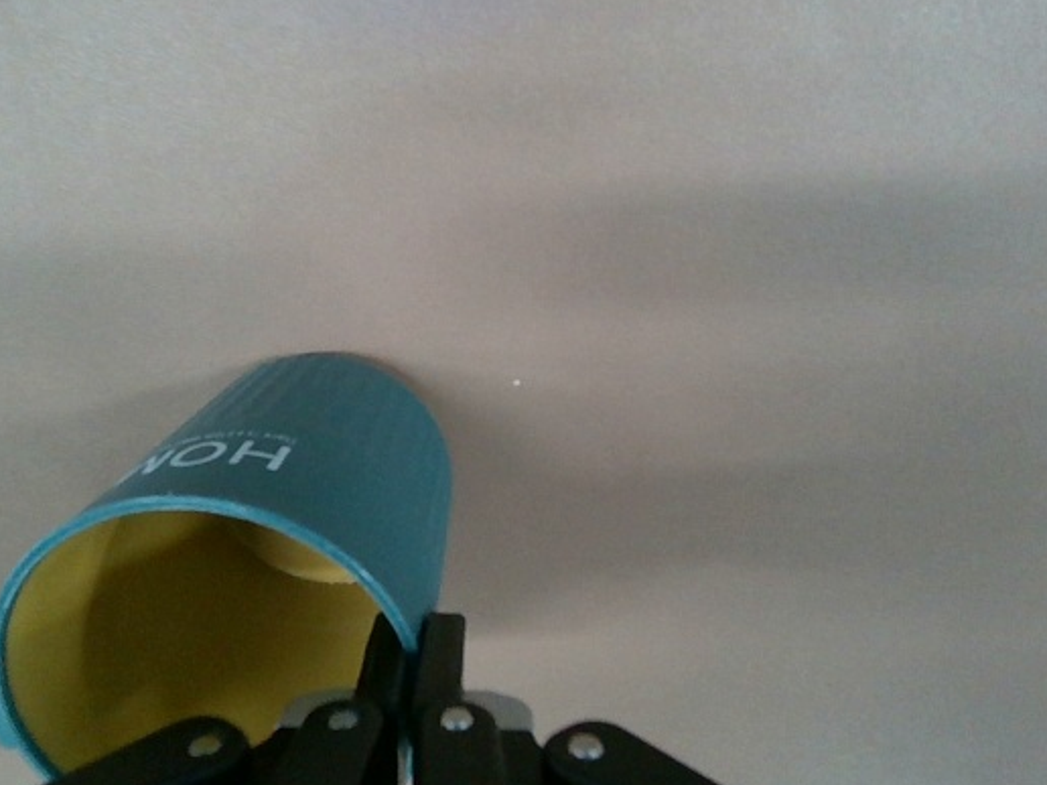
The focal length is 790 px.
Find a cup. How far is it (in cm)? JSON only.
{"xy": [220, 585], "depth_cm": 21.9}
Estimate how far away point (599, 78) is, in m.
0.20
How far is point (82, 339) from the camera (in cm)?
22.4
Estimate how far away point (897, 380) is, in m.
0.23
